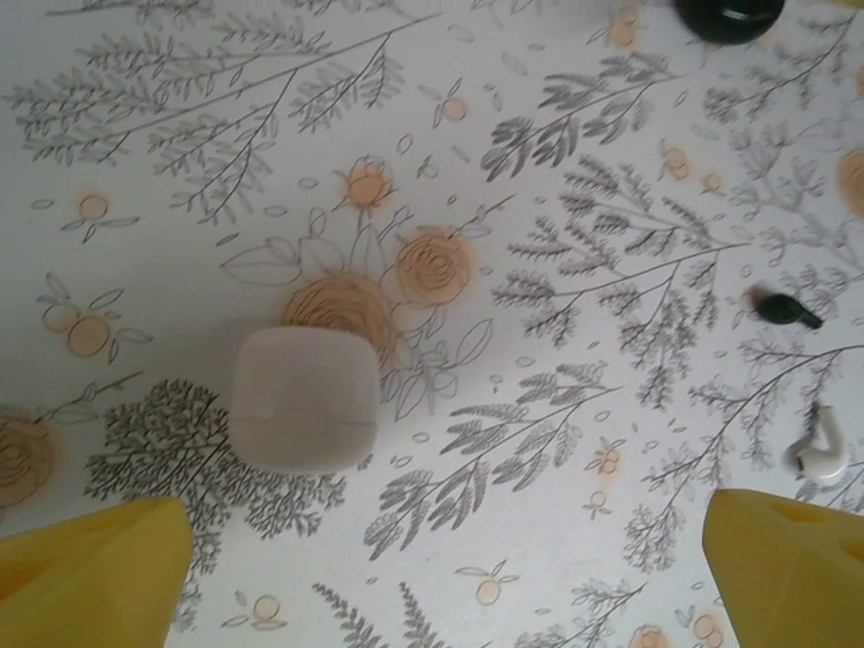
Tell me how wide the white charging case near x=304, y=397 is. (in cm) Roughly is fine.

Just about 4 cm.

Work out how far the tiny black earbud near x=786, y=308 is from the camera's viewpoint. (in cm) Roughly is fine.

Somewhere near 22 cm.

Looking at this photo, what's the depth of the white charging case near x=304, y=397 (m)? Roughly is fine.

It's 0.16 m away.

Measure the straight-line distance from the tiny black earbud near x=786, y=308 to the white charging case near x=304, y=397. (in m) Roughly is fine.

Around 0.20 m.

